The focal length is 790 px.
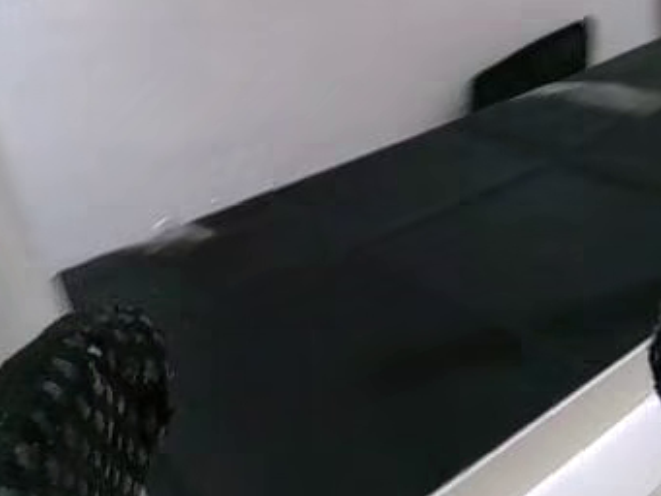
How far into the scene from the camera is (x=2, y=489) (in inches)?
2.48

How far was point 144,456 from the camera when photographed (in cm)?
8.8

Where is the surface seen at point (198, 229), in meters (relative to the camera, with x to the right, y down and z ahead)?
(-0.107, -0.015, 0.631)

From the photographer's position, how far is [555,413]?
301mm

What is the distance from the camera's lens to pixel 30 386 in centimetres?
7.4

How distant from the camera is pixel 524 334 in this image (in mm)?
421

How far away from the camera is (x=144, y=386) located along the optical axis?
9.0cm

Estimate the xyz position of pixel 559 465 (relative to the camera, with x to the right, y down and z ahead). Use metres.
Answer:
(0.087, 0.083, 0.290)

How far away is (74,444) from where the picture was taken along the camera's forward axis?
0.073m

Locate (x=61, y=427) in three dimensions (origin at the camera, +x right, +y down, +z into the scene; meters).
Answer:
(-0.025, 0.017, 0.072)

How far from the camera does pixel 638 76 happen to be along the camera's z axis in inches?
34.63

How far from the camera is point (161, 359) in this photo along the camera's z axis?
0.096 metres
